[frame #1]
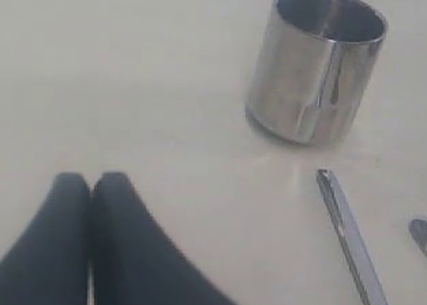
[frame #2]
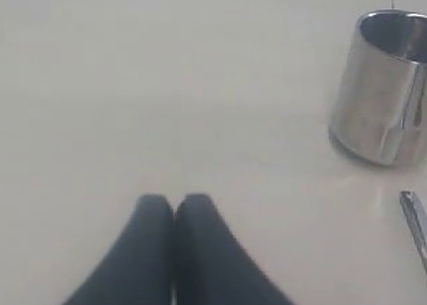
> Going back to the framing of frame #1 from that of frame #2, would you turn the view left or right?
right
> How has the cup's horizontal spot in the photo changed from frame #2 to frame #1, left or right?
left
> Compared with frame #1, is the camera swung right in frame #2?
no
